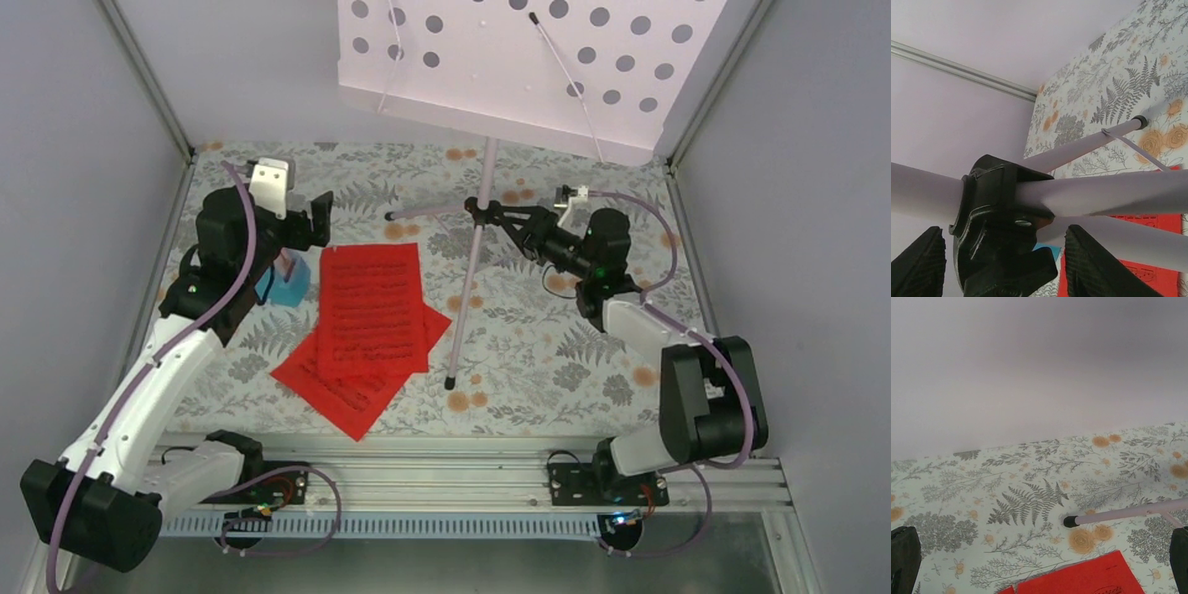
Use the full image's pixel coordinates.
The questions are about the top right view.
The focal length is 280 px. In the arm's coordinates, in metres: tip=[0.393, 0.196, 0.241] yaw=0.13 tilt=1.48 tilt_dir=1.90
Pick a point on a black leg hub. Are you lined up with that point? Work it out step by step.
Black leg hub: pixel (1000, 219)
Spot straight below the gripper: (1021, 246)
Offset right in the image ≈ 0.003 m
Offset up in the image ≈ 0.007 m
Image right, in the arm's axes = (cos(yaw), sin(yaw)) = (cos(0.13), sin(0.13)) = (0.992, 0.130)
Image up, in the arm's axes = (-sin(yaw), cos(yaw)) = (-0.130, 0.992)
Move = offset right × image right + offset up × image up = 0.003 × (0.992, 0.130) + 0.007 × (-0.130, 0.992) = (0.002, 0.007) m
New position = tip + move = (0.393, 0.196) + (0.002, 0.007) = (0.395, 0.203) m
Length of the move = √(0.002² + 0.007²) = 0.007 m
Lined up (within 0.02 m)? 0.007 < 0.02, so yes
